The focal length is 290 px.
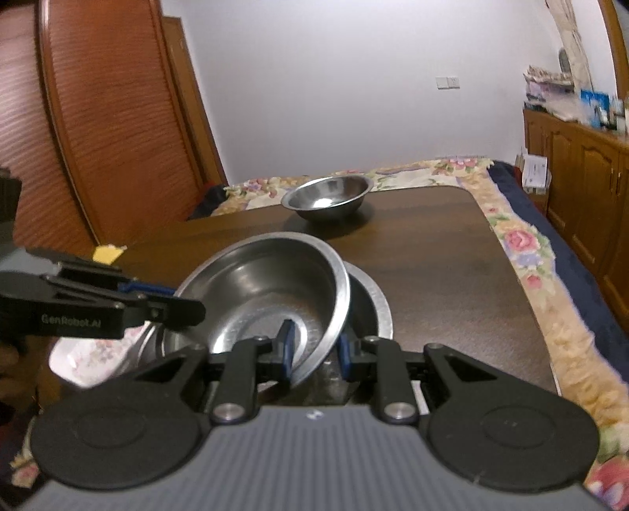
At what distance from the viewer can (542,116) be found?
126.3 centimetres

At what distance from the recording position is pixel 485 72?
149.4 centimetres

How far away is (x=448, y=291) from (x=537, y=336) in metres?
0.089

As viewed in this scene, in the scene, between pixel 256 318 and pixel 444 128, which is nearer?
pixel 256 318

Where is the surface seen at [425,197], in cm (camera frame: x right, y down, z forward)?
(15.9, -9.2, 40.2)

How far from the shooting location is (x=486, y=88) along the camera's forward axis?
5.113ft

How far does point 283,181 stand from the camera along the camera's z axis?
1.568m

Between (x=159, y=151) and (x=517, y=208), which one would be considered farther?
(x=159, y=151)

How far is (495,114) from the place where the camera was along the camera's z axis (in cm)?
163.9

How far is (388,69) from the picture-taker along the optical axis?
1704 millimetres

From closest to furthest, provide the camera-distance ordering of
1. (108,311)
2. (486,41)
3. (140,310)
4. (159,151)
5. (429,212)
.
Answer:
(108,311) → (140,310) → (429,212) → (159,151) → (486,41)

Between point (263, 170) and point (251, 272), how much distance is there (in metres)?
2.348

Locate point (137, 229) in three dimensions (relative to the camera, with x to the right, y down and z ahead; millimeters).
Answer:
(-757, -126, 1055)

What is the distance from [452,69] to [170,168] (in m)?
1.920

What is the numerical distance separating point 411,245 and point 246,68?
7.548 ft

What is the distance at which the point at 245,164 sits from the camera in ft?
7.849

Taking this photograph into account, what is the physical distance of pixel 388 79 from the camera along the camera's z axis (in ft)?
5.736

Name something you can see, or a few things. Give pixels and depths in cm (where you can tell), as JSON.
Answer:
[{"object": "wider steel bowl", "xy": [375, 302]}, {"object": "smaller steel bowl", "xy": [328, 194], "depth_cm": 44.6}, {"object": "floral cover", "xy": [523, 251], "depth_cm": 64.2}]
